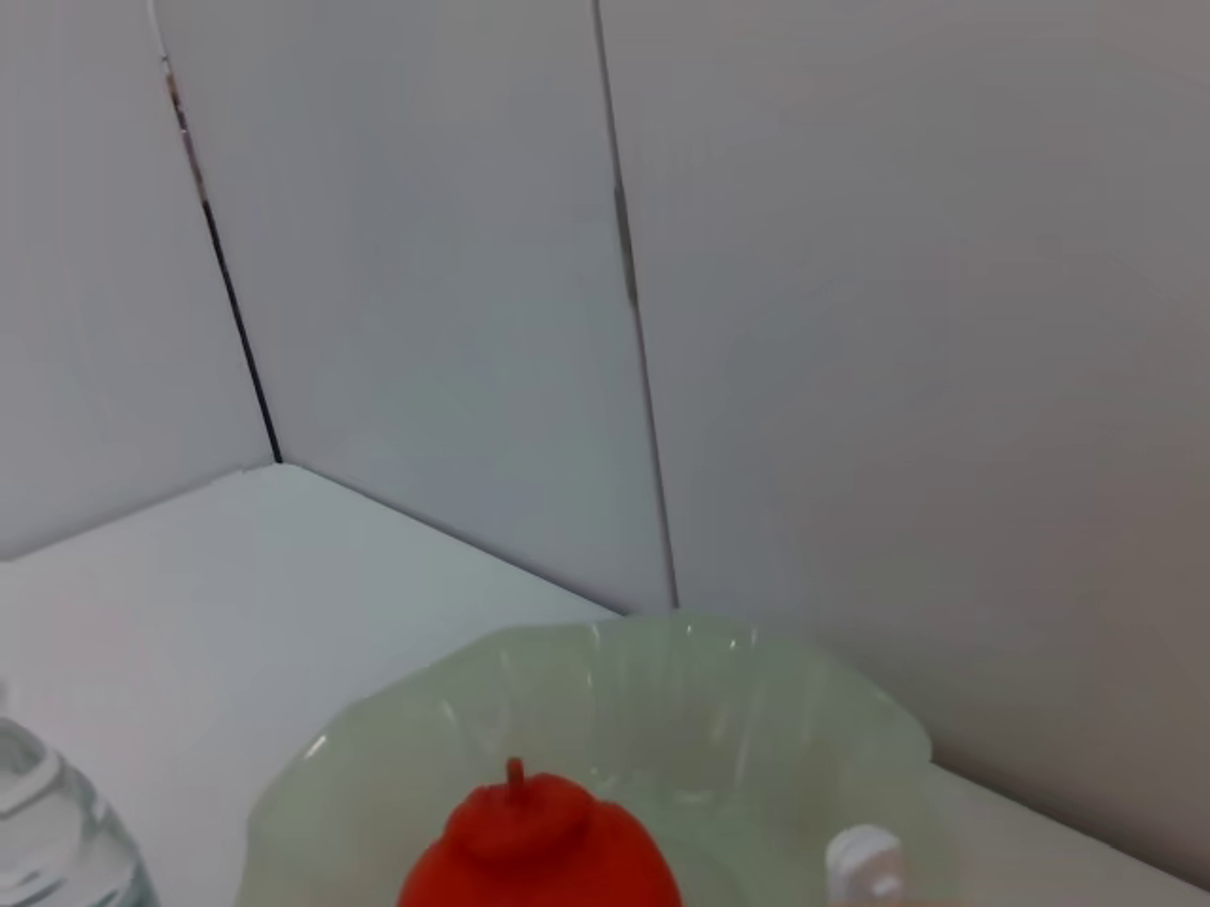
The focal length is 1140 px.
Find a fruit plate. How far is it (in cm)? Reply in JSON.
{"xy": [745, 745], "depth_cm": 41.6}
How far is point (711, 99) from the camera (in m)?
0.398
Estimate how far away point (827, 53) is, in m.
0.356
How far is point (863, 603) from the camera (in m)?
0.437
